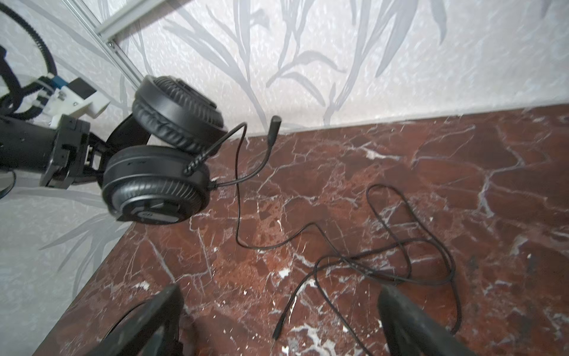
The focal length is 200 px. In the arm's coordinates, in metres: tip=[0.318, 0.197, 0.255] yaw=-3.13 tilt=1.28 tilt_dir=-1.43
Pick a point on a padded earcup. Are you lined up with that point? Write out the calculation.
Padded earcup: pixel (170, 132)
Where the gripper would land if it went straight down: below the image
Offset right in the image ≈ -0.098 m
Offset up in the image ≈ 0.140 m
Image right, in the arm's axes = (cos(yaw), sin(yaw)) = (cos(-3.13), sin(-3.13)) = (-1.000, -0.012)
Image up, in the arm's axes = (-sin(yaw), cos(yaw)) = (0.012, -1.000)
Move = offset right × image right + offset up × image up = -0.098 × (-1.000, -0.012) + 0.140 × (0.012, -1.000) = (0.100, -0.139) m
New position = tip + move = (0.318, 0.197) + (0.100, -0.139) = (0.418, 0.058) m
Length of the move = √(0.100² + (-0.139)²) = 0.171 m
Lined up (within 0.02 m)? 0.171 ≥ 0.02, so no
